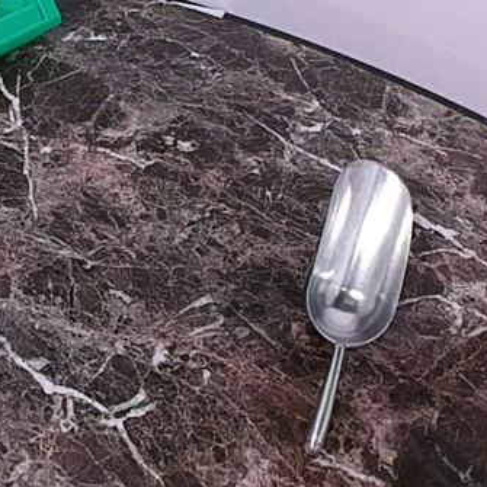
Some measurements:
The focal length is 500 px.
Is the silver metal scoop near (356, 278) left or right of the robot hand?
right

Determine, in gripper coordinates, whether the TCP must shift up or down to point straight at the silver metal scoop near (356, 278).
Down.

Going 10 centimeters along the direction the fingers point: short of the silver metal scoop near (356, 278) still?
Yes.

